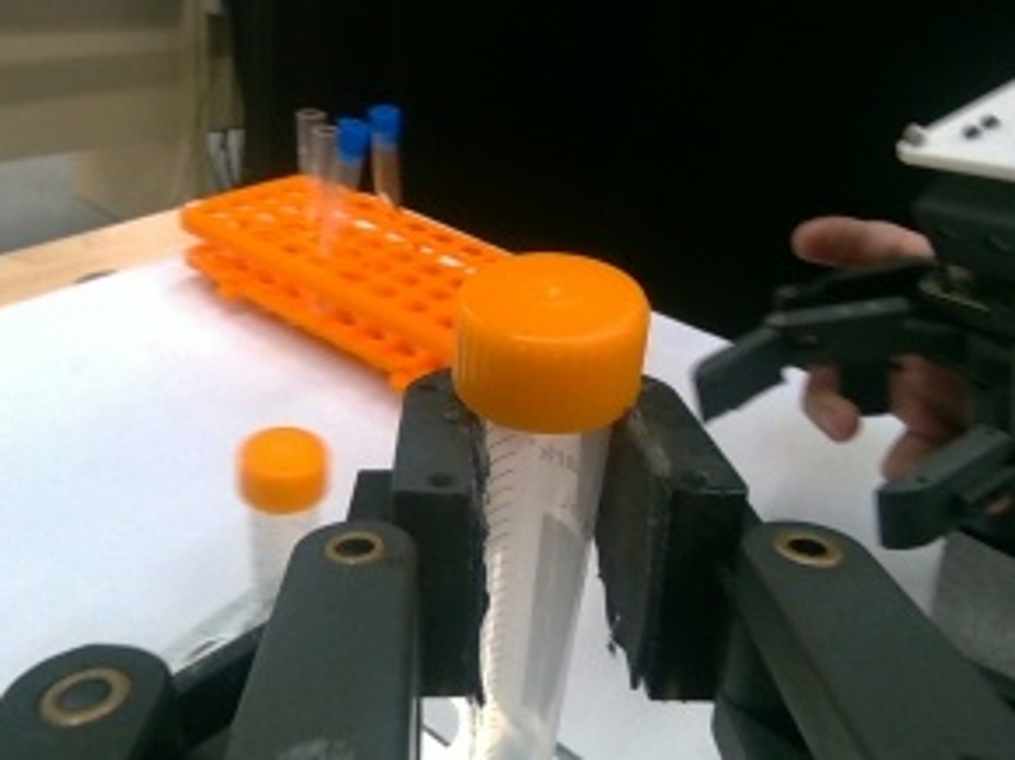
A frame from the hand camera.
Does the blue cap at (386,113) or the orange cap at (551,306) sit farther from the camera?
Answer:
The blue cap.
For a two-finger grasp, how wide is the orange cap at (551,306)?
Answer:
0.02 m.
